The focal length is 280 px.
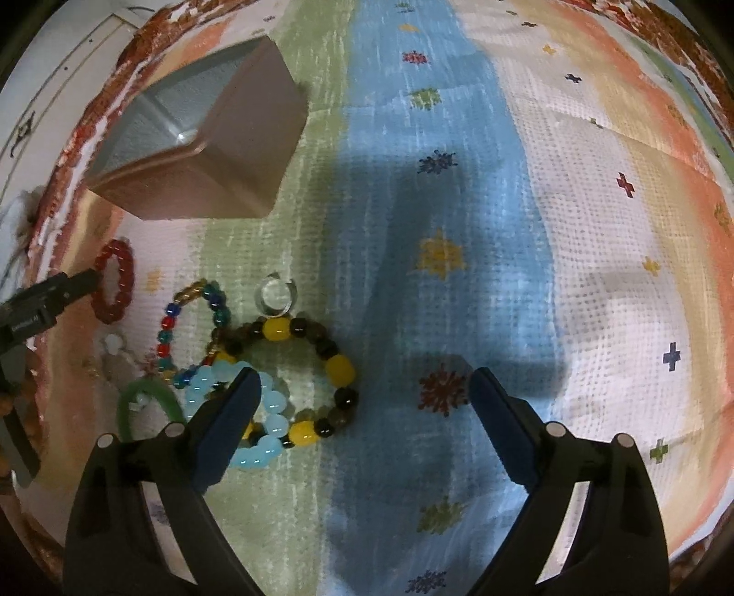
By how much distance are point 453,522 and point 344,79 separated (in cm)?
28.8

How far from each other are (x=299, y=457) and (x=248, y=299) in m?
0.09

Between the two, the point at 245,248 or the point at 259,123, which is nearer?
the point at 259,123

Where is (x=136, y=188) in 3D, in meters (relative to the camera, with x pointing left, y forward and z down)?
(0.142, 0.120, -0.067)

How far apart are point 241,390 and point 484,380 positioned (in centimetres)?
8.7

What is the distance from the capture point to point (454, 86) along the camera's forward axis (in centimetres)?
14.7

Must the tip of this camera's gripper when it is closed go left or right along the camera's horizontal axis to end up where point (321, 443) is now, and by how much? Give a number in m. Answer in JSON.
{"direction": "left", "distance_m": 0.023}

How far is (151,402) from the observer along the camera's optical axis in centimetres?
14.2

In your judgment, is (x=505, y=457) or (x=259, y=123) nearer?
(x=505, y=457)

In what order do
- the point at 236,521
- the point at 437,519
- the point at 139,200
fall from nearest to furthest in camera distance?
the point at 437,519 < the point at 236,521 < the point at 139,200

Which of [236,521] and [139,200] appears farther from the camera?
[139,200]

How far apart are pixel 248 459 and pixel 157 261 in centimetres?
14.9

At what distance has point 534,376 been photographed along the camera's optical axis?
0.348ft

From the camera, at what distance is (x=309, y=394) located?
12.9 centimetres

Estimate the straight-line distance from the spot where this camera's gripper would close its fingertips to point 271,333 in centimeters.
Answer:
5.2

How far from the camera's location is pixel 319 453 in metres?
0.12

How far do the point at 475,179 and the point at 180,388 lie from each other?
208 mm

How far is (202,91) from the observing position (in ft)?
0.47

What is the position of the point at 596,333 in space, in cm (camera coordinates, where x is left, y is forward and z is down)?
(-11.3, 10.4, 1.8)

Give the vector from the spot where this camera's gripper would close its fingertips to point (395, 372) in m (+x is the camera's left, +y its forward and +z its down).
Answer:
(-0.011, -0.010, -0.003)

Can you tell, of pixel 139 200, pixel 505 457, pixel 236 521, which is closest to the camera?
pixel 505 457

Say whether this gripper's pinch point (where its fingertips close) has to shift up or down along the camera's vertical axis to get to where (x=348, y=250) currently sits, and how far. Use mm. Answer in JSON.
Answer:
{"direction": "up", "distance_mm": 59}

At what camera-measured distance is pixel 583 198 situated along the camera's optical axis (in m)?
0.12

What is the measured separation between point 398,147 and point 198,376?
17.3 cm

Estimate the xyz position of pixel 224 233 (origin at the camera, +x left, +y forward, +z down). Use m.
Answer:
(0.088, 0.156, -0.039)

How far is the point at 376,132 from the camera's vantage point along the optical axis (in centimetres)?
15.4

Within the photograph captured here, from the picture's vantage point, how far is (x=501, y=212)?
127 mm
